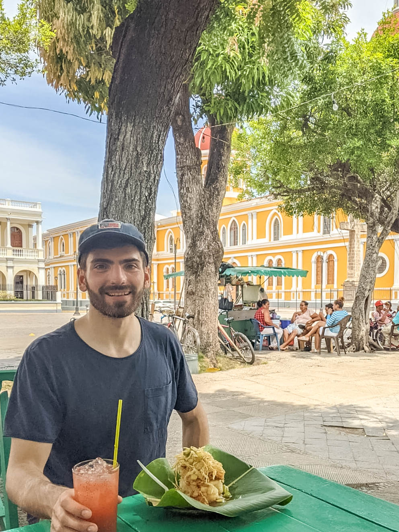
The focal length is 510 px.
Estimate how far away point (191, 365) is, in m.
7.938
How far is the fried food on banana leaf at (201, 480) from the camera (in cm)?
129.8
